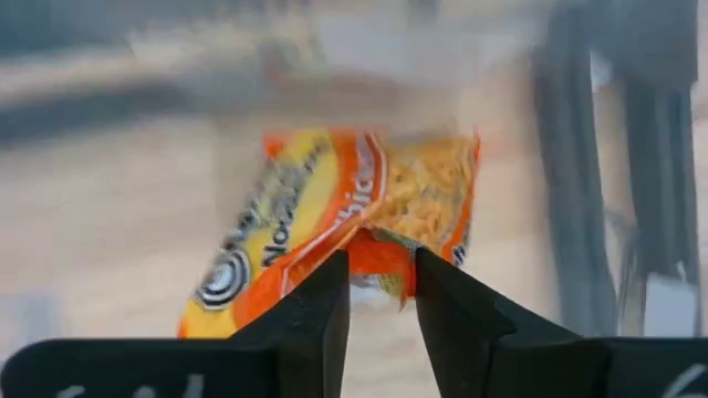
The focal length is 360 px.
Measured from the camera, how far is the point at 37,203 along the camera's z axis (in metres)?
0.199

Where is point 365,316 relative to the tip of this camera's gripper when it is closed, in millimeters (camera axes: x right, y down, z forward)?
(-2, 52, 109)

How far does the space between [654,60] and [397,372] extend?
24.2cm

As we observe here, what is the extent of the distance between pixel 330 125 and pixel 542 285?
16.4 centimetres

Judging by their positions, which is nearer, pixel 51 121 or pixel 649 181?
pixel 51 121

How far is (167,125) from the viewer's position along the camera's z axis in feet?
0.648

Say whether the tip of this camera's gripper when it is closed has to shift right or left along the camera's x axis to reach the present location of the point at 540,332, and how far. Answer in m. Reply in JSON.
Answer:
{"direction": "right", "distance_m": 0.021}

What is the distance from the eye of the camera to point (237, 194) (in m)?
0.205

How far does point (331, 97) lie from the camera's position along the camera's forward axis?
20.1 cm

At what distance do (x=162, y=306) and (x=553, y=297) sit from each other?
24.0 cm

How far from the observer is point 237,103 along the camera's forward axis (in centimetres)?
19.8

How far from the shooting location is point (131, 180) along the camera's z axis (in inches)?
7.89

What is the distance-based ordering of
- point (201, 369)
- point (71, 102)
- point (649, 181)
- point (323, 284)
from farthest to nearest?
point (649, 181)
point (71, 102)
point (323, 284)
point (201, 369)

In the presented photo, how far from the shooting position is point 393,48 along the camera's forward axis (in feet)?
0.656

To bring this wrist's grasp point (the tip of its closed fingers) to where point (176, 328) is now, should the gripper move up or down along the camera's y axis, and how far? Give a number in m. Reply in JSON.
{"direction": "down", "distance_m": 0.058}

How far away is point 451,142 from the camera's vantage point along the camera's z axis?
20.3 centimetres

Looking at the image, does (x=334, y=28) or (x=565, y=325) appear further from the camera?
(x=565, y=325)

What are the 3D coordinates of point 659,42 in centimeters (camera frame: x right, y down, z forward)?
(18.0, -9.2, 20.7)

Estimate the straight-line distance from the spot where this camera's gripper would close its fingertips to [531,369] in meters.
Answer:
0.061

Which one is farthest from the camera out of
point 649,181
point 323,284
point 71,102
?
point 649,181

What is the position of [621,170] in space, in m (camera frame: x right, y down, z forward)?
(0.165, -0.018, 0.216)

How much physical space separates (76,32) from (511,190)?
25.7cm

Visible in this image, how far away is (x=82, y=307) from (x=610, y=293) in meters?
0.323

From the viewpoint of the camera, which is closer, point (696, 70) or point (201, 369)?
point (201, 369)

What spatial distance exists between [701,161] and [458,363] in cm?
24.8

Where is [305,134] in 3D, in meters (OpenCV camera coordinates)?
(-0.025, -0.037, 0.200)

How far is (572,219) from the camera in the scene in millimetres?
219
